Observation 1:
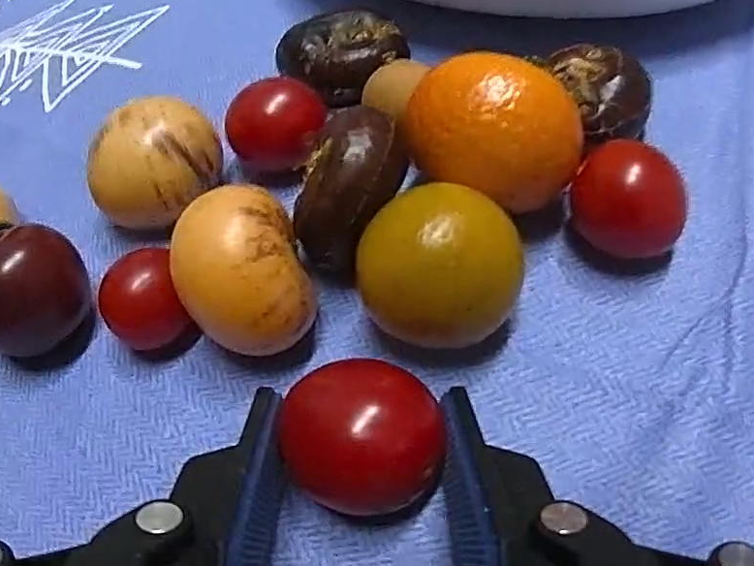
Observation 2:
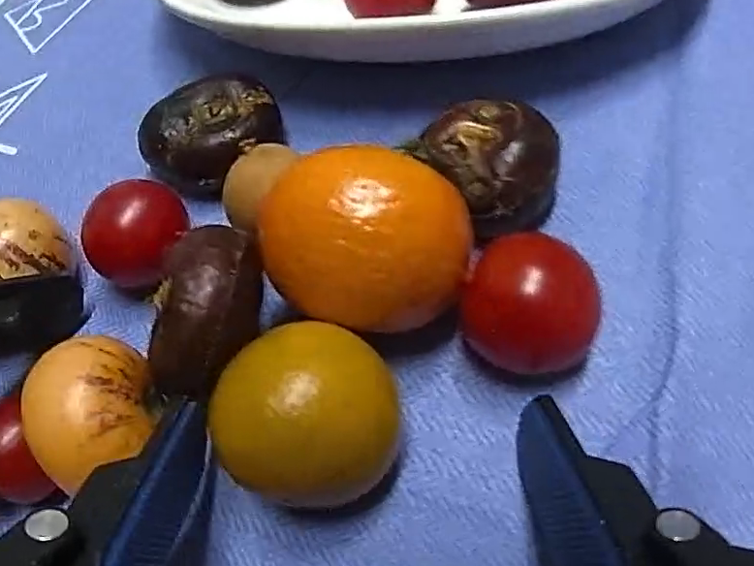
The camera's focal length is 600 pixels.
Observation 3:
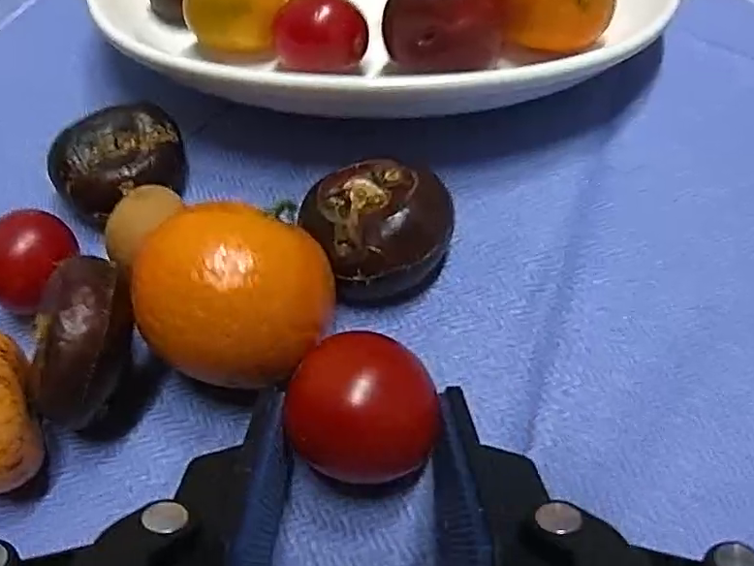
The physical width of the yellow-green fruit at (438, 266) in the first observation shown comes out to 4 cm.
